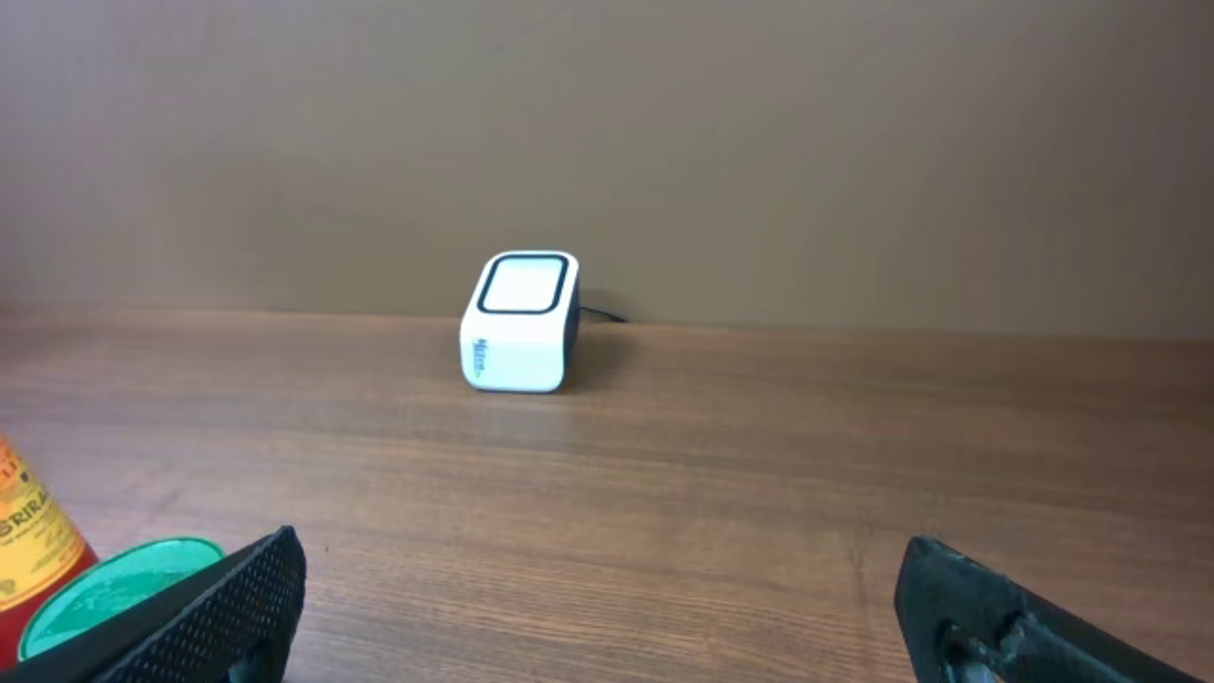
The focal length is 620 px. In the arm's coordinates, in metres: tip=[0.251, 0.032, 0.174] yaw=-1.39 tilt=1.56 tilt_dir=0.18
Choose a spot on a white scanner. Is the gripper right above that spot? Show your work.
White scanner: at (520, 321)
Spot straight below the gripper: below the image
Gap right in the image ≈ -0.073 m
Gap up in the image ≈ 0.400 m
Image right, in the arm's axes = (cos(yaw), sin(yaw)) = (cos(-1.39), sin(-1.39)) = (0.180, -0.984)
Image up, in the arm's axes = (-sin(yaw), cos(yaw)) = (0.984, 0.180)
Move = gap right × image right + gap up × image up = -0.073 × (0.180, -0.984) + 0.400 × (0.984, 0.180) = (0.380, 0.144) m
Goal = tip + move = (0.251, 0.032) + (0.380, 0.144) = (0.631, 0.176) m
Distance to move = √(0.380² + 0.144²) = 0.406 m
Lined up (within 0.02 m)? 0.406 ≥ 0.02, so no
